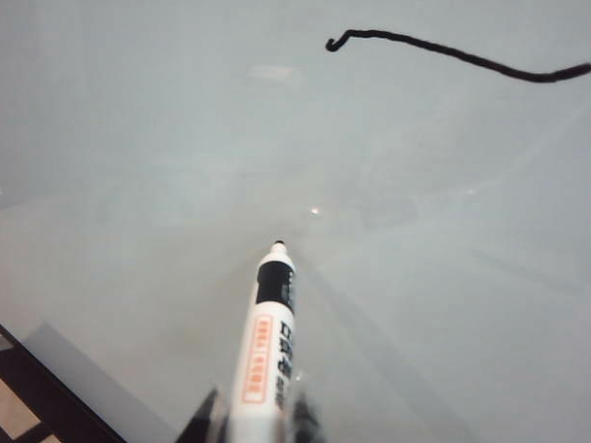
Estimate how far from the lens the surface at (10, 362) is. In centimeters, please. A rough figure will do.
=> The depth is 51 cm.
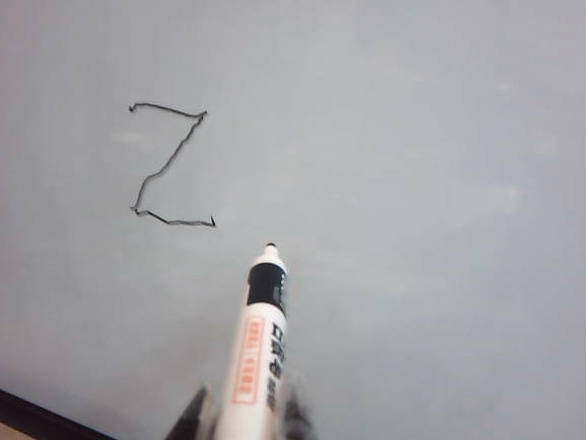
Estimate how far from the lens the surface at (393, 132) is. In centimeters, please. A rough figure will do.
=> The depth is 33 cm.
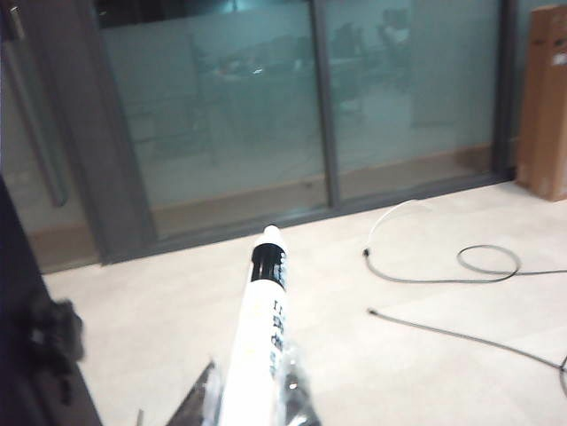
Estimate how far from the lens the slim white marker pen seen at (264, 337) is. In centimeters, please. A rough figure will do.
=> The depth is 11 cm.
